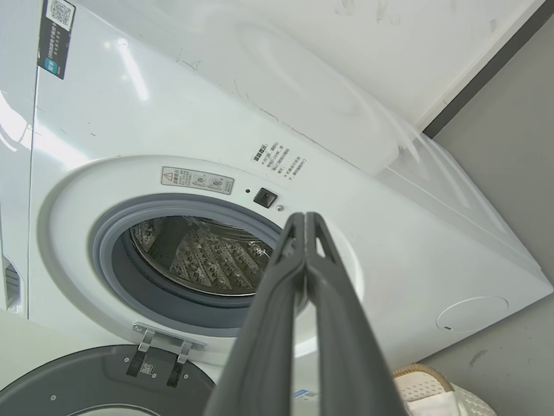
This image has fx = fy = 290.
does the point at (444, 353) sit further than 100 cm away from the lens no
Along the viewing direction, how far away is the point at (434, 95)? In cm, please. 79 cm
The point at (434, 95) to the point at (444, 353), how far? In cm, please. 69 cm
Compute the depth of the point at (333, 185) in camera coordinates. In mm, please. 300 mm
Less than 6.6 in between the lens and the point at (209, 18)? no
